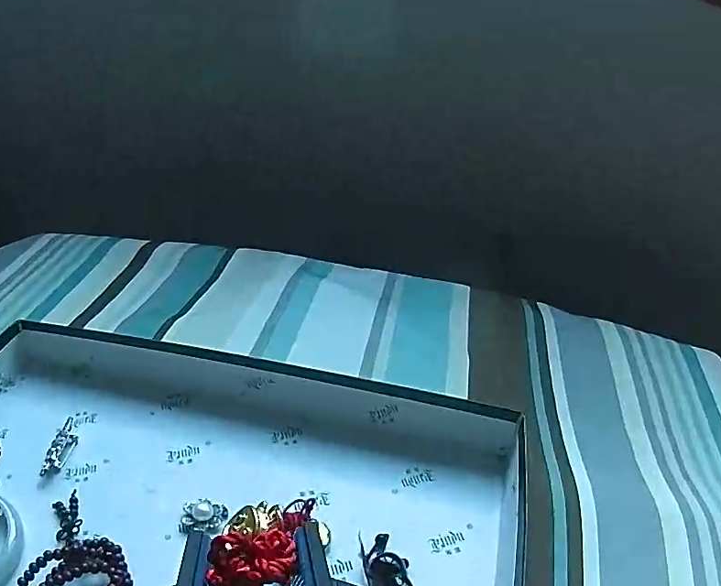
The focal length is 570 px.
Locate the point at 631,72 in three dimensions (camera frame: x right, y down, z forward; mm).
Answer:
(329, -274, 579)

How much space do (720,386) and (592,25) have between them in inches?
16.12

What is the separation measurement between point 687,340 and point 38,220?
1.030 m

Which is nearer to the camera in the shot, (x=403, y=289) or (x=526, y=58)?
(x=403, y=289)

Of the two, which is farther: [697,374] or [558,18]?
[558,18]

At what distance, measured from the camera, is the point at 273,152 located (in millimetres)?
711

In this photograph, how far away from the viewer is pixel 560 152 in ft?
2.134

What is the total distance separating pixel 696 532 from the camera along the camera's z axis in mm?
272

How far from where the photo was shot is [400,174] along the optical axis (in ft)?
2.303

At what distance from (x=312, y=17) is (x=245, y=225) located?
1.010 feet

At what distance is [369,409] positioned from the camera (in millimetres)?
311

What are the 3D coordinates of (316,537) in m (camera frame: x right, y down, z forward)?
(-0.008, 0.050, 0.107)

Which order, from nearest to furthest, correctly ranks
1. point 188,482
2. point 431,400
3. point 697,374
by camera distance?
point 188,482 < point 431,400 < point 697,374

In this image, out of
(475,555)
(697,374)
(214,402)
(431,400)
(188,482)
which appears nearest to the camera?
(475,555)

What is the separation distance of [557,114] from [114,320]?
540 millimetres

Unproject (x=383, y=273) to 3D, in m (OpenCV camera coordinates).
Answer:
(0.021, -0.018, 0.517)

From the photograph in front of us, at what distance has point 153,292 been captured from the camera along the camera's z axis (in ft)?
1.520

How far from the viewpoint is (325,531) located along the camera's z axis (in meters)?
0.253

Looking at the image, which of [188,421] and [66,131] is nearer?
[188,421]

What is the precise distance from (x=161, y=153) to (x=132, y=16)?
0.201 meters

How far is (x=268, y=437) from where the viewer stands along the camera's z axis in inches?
12.09

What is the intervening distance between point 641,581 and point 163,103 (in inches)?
28.60

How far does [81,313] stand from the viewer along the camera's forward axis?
434 millimetres
